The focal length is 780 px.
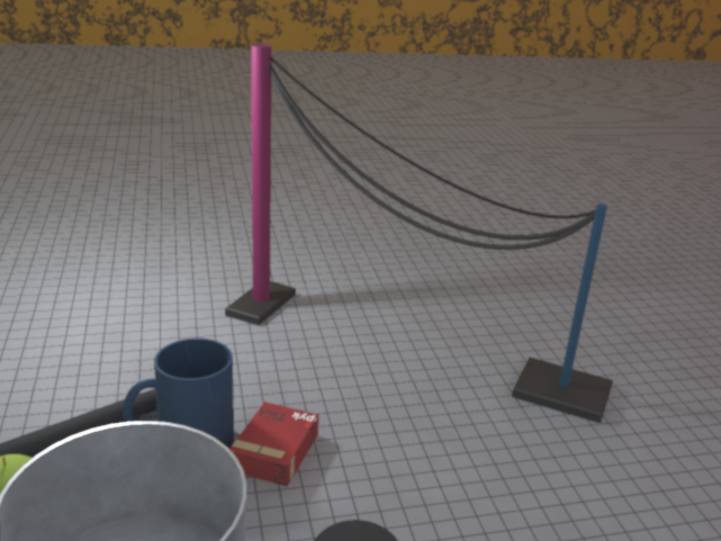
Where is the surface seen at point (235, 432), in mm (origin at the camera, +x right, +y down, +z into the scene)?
(-146, 189, 919)

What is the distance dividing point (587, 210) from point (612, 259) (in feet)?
0.77

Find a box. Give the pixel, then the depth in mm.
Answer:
(276, 442), 860 mm

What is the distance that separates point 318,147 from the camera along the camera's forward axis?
103.4cm

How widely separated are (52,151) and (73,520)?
1180 millimetres

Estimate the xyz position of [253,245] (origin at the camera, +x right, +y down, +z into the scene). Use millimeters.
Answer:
(-154, -36, 1134)

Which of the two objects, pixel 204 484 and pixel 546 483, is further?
pixel 546 483

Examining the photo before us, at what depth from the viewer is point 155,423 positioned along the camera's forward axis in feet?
2.45

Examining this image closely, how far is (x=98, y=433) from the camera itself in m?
0.73

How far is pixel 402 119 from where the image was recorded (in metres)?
2.15

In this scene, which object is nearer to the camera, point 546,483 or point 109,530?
point 109,530

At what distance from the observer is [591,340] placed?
115.1cm

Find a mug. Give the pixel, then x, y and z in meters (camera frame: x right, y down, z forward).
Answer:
(194, 395), at (-0.174, 0.131, 0.825)

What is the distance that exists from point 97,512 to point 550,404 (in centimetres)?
54.8

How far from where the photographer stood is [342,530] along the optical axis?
29.27 inches

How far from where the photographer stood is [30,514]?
2.303ft

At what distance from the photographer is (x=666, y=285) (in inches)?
52.41

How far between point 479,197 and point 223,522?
18.98 inches
